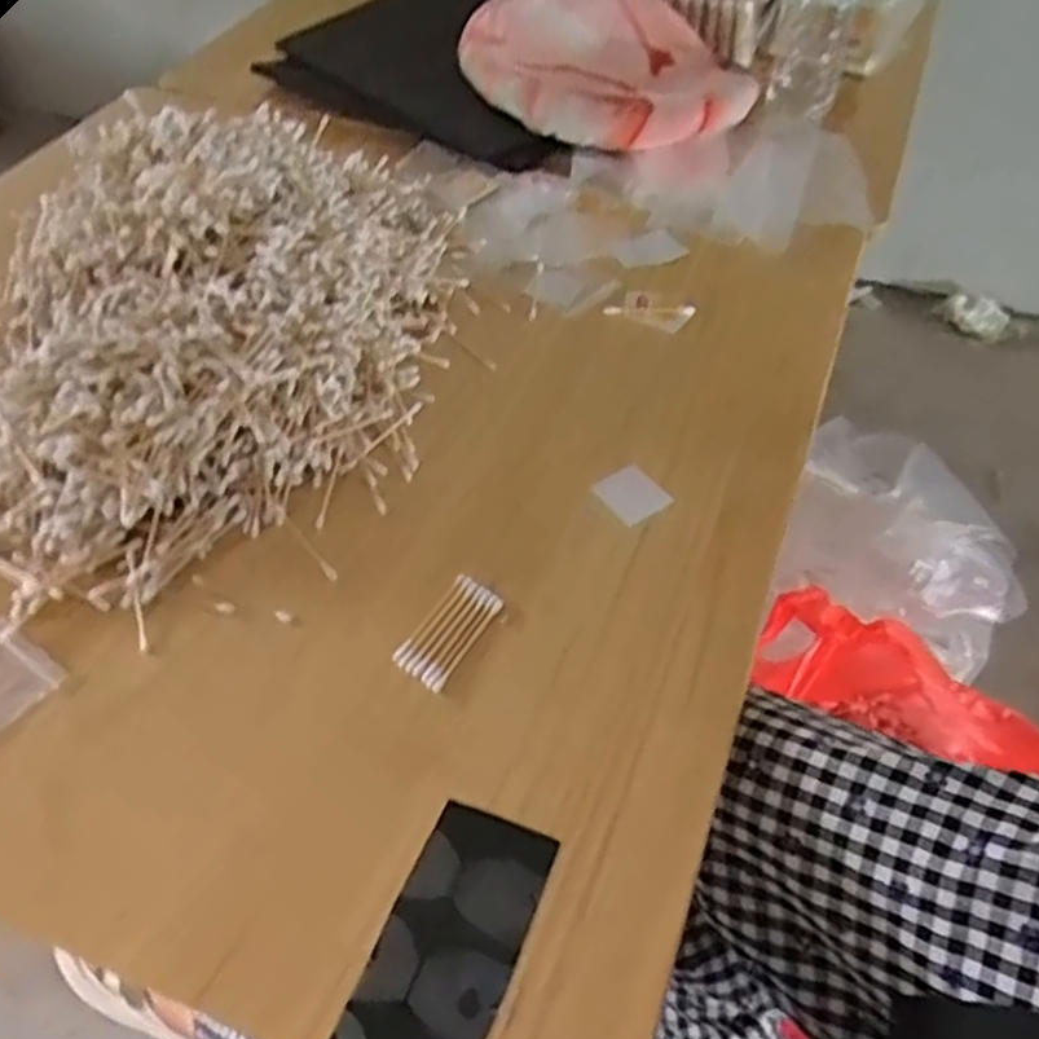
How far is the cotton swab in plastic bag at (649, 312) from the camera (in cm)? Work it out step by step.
Edge pixels: (610, 300), (690, 321)
Actual size ≈ 6.9 cm
Size in the image = sqrt((690 - 610)^2 + (321 - 300)^2) = 83 px
Focal length ≈ 930 px
Depth = focal length * actual size / size in the image = 930 * 6.9 / 83 = 77.3 cm
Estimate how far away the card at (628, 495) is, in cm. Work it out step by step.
Edge pixels: (611, 473), (653, 516)
Actual size ≈ 3.9 cm
Size in the image = sqrt((653 - 611)^2 + (516 - 473)^2) = 60 px
Depth = focal length * actual size / size in the image = 930 * 3.9 / 60 = 60.5 cm
